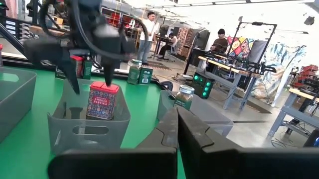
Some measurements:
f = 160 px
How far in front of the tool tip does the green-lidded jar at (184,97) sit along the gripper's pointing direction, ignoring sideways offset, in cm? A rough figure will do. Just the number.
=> 35
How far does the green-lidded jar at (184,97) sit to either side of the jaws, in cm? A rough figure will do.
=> right by 7
